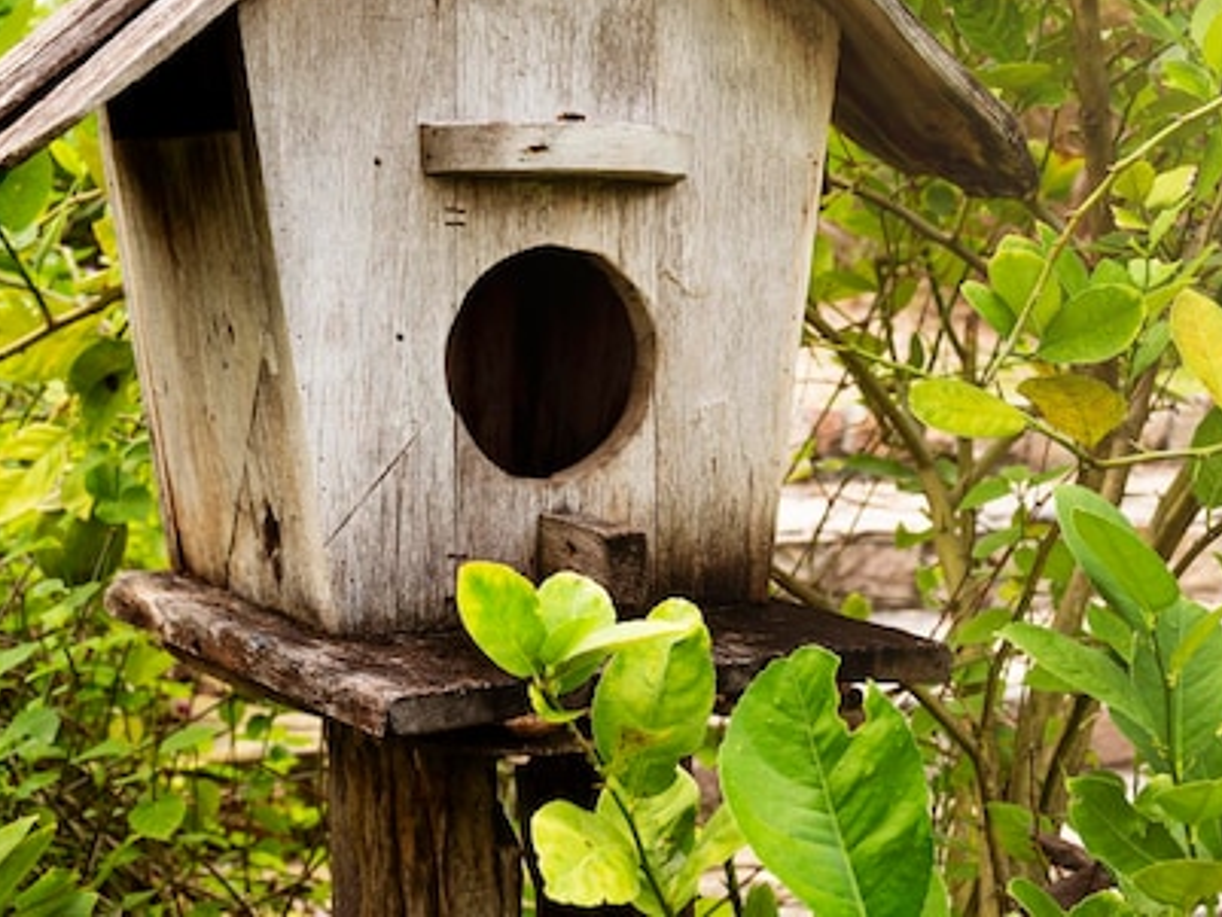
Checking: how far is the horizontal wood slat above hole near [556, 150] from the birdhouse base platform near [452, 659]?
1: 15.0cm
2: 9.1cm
1
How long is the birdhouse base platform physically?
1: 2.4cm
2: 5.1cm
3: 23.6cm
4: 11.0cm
3
